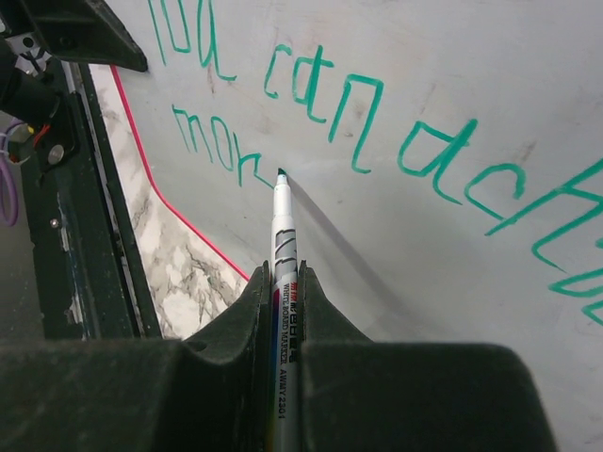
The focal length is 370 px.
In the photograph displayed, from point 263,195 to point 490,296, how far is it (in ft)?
0.423

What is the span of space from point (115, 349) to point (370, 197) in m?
0.131

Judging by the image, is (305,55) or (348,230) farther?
(348,230)

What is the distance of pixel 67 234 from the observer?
472mm

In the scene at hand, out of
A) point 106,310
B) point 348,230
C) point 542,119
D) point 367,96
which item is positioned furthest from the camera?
point 106,310

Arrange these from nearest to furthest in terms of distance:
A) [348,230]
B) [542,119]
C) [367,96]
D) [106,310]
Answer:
[542,119]
[367,96]
[348,230]
[106,310]

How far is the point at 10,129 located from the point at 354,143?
2.165 ft

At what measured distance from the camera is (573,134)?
0.293ft

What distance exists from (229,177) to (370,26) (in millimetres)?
142

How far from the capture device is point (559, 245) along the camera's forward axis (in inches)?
4.30

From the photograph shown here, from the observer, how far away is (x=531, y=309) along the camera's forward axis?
0.129m

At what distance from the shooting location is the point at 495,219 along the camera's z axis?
0.393 ft

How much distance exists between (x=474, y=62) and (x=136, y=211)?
423 mm

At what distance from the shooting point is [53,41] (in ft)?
0.769

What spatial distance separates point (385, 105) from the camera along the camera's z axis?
124mm

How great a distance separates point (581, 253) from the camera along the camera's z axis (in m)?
0.106

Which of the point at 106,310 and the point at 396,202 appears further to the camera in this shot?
the point at 106,310

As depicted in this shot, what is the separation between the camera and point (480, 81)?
0.098m

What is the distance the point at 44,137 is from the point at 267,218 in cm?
48.2

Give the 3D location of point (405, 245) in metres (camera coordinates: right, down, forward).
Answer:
(0.043, 0.007, 0.156)

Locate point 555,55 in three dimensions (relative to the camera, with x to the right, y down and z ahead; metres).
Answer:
(0.057, -0.039, 0.082)

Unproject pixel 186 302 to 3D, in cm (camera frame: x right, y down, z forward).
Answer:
(-12.2, 7.7, 38.2)

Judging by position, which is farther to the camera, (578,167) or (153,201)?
(153,201)
